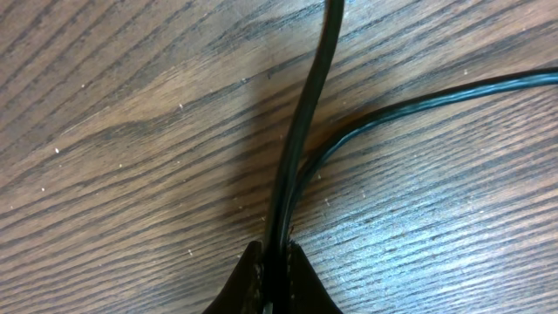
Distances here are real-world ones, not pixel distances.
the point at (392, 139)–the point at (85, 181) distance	117mm
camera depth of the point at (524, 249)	97mm
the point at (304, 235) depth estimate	106mm
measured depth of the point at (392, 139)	93mm
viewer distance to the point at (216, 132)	100mm
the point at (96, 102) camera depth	102mm
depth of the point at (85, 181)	112mm
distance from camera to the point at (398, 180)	96mm
